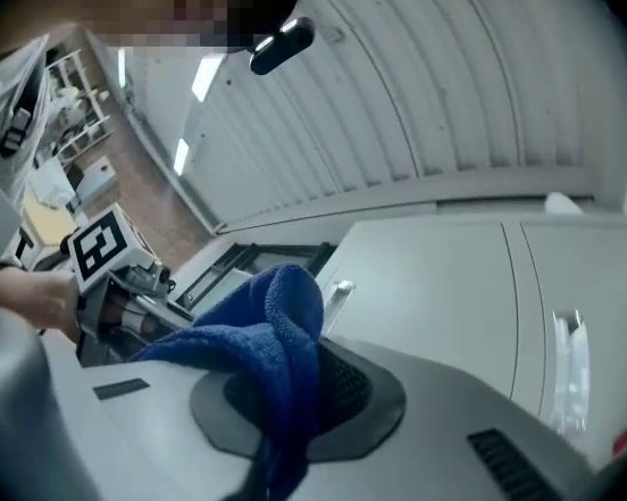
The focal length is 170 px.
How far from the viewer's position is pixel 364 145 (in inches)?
47.18

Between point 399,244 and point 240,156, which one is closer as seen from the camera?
point 399,244

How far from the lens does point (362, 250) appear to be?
0.32m

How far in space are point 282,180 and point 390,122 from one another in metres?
1.35

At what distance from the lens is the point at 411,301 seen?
19.5 centimetres

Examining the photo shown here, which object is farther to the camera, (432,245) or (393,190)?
(393,190)

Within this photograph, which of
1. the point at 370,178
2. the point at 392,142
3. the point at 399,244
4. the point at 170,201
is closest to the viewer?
the point at 399,244

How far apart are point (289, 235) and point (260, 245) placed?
3.362 ft

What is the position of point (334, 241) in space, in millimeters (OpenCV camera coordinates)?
(215, -92, 1742)

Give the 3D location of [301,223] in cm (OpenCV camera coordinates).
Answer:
(-13.0, -30.1, 186.9)

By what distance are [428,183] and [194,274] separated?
415.2cm

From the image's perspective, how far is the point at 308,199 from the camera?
1968mm

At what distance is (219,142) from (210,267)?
8.455 ft

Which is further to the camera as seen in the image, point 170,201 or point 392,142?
point 170,201

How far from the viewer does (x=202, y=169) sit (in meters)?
2.83

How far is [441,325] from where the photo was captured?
155 millimetres

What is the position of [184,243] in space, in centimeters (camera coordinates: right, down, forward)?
(-331.1, -16.2, 375.7)

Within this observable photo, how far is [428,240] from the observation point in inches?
9.96

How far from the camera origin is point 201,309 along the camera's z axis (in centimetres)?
223.7

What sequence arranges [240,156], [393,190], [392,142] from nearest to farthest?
[392,142] → [393,190] → [240,156]

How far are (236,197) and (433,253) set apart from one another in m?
3.23

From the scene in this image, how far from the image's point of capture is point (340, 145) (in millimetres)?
1302

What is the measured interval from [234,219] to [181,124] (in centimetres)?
223.7
